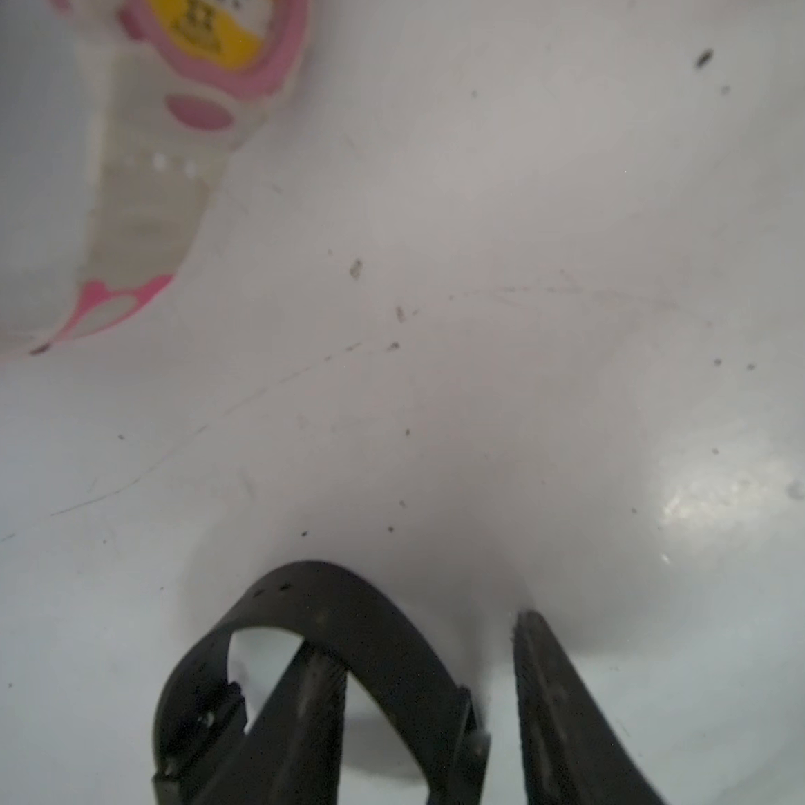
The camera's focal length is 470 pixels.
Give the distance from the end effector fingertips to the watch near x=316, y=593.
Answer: 0.028 m
